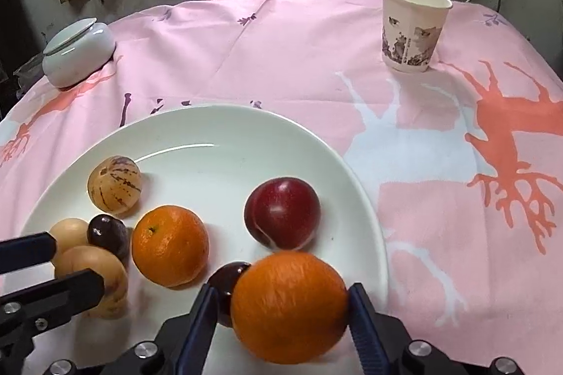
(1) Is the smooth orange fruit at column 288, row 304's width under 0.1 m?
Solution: Yep.
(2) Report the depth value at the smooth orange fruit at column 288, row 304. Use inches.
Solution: Around 3.9 in.
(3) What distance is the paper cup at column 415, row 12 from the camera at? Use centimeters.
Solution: Around 20.9 cm.
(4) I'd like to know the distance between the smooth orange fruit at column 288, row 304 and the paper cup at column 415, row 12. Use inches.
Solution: Around 10.4 in.
